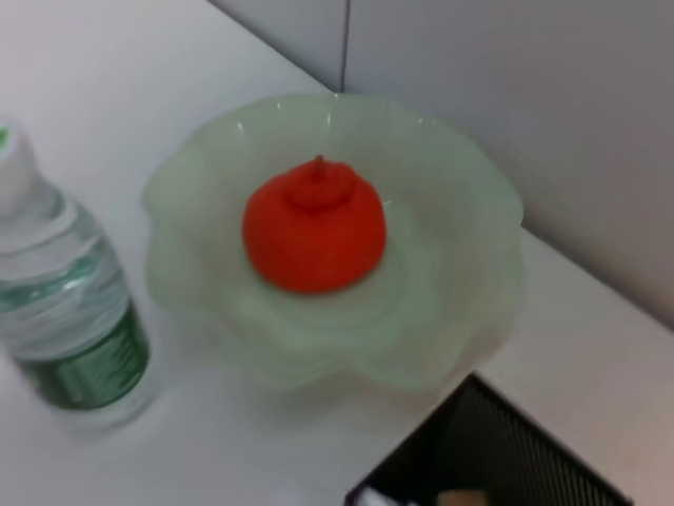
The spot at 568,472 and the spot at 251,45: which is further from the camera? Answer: the spot at 251,45
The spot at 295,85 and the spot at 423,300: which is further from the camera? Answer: the spot at 295,85
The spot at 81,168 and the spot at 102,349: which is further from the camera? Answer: the spot at 81,168
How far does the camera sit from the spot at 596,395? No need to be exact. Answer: ~0.37 m
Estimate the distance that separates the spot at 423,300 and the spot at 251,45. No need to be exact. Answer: ~0.29 m
